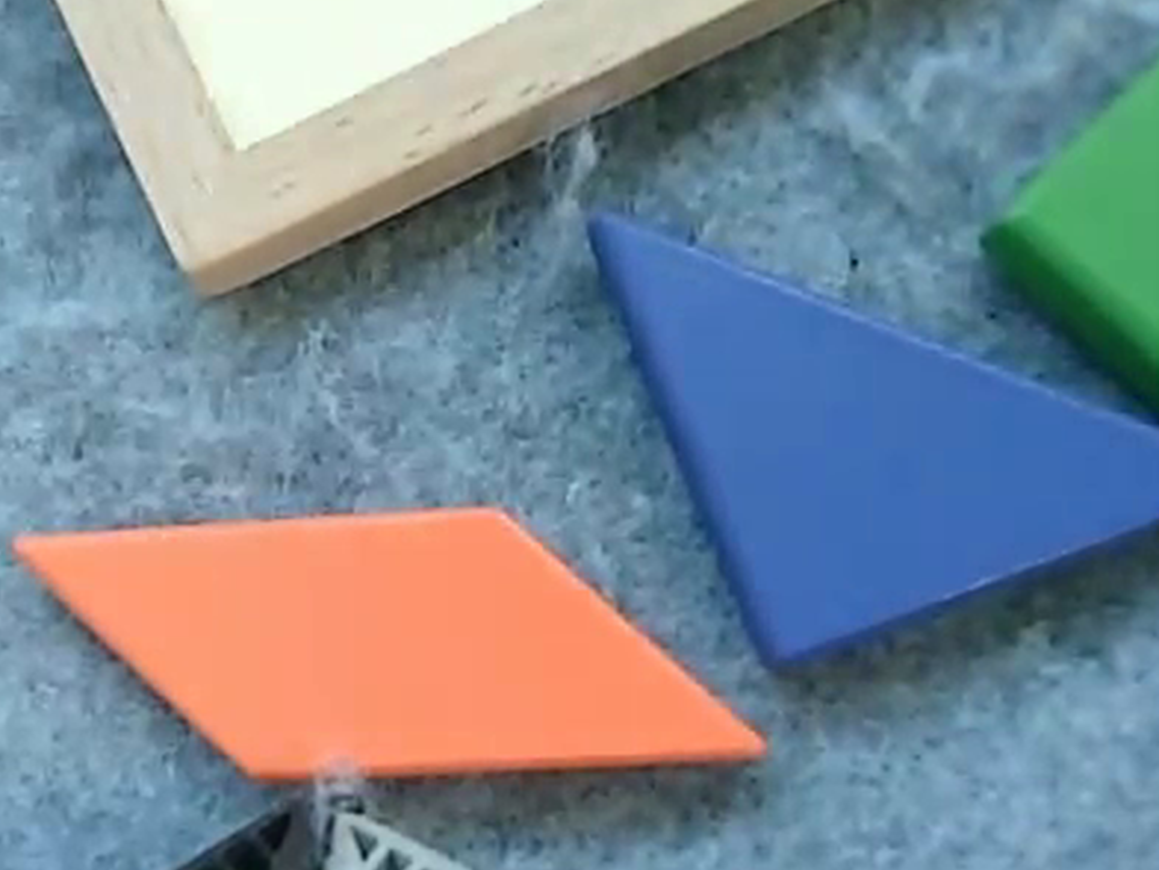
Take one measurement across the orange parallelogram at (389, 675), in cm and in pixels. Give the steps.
Physical size ≈ 2.5 cm
Endpoints: (383, 514), (394, 776)
Size in the image = √((394 - 383)² + (776 - 514)²) = 262 px
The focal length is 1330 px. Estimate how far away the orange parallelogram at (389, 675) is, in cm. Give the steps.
Distance from the camera = focal length × physical size / size in the image = 1330 × 2.5 / 262 = 12.7 cm
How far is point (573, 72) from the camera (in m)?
0.13
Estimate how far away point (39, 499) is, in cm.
14.0
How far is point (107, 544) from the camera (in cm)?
13.0
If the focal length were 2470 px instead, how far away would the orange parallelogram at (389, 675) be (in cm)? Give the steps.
Distance from the camera = focal length × physical size / size in the image = 2470 × 2.5 / 262 = 23.6 cm
